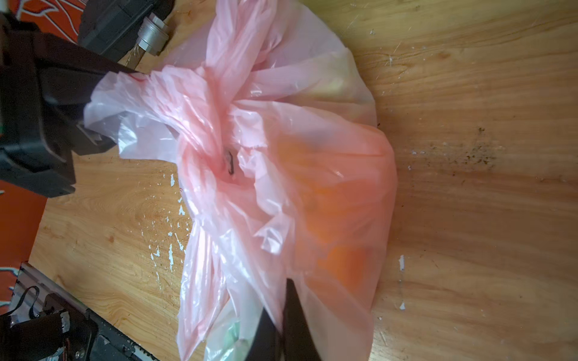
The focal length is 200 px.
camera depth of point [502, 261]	154 millimeters
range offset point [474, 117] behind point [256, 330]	112 millimeters
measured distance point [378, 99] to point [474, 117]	83 millimeters
